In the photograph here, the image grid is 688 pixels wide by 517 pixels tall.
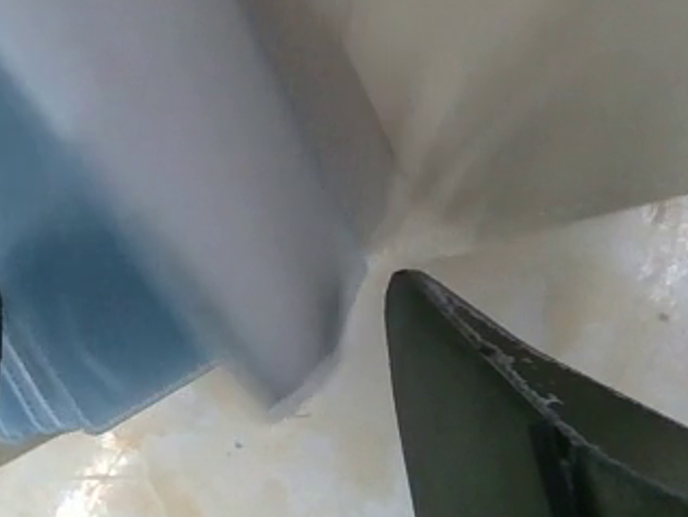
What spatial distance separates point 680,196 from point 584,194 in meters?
0.01

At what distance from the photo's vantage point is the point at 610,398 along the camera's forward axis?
10.0 centimetres

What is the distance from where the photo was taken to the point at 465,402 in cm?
10.9

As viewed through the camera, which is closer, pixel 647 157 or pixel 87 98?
pixel 87 98

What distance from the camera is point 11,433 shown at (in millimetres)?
153

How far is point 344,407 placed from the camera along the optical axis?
190 millimetres

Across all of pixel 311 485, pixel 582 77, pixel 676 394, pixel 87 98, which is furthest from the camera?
pixel 311 485

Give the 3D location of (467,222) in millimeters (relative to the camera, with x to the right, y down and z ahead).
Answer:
(21, -7, 171)

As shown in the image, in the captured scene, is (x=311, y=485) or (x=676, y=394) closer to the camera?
(x=676, y=394)

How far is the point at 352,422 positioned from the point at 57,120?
0.295 feet

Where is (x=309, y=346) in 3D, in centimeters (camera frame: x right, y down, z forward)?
(-0.6, 1.4, 15.2)

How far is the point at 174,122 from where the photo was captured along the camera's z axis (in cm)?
13.9

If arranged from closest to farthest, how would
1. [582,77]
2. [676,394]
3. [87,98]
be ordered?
[87,98] < [582,77] < [676,394]

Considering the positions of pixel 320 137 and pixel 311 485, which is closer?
pixel 320 137

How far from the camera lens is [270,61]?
159 mm

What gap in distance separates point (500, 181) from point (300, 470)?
0.07 metres

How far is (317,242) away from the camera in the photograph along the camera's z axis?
0.16 meters

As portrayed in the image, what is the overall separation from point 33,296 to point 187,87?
0.04 meters

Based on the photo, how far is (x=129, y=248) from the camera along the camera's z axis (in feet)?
0.46

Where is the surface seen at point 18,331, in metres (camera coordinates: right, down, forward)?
(-0.052, 0.012, 0.146)

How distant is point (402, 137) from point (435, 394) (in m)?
0.06

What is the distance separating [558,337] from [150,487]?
3.63 inches

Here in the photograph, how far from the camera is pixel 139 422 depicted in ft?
0.66
